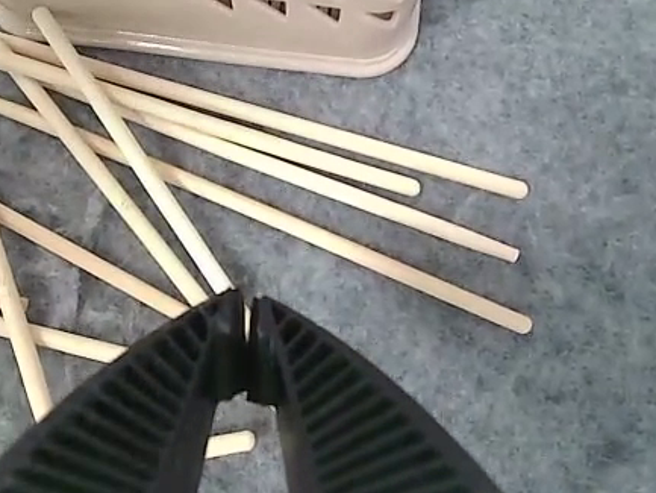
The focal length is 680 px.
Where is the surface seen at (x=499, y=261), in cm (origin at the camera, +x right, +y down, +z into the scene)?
(5.3, 0.5, 21.5)

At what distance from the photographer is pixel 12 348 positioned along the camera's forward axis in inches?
7.99

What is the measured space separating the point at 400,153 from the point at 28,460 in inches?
6.07

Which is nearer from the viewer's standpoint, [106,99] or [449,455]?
[449,455]

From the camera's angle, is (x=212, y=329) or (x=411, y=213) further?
(x=411, y=213)

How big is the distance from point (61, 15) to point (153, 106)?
0.135 feet

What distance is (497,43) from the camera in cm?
22.8

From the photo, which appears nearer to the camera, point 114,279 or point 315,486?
point 315,486

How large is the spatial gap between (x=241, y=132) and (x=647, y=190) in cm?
13.0

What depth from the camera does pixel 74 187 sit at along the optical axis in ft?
0.698

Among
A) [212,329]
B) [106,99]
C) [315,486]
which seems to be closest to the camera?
[315,486]

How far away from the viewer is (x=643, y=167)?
223 millimetres

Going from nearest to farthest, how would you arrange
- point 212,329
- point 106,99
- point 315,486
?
point 315,486, point 212,329, point 106,99

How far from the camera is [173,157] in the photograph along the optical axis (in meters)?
0.216

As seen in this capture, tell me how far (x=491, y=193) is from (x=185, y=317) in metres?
0.128

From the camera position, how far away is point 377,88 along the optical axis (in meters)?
0.223

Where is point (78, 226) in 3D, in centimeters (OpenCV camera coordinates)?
(-7.8, -0.6, 21.0)

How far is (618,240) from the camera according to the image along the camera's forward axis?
218mm

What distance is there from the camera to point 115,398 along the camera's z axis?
9.9cm

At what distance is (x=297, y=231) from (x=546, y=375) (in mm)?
86

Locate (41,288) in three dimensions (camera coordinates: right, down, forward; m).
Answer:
(-0.087, 0.013, 0.206)

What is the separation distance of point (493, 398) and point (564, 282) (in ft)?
0.137

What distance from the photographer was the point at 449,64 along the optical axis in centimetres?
22.6
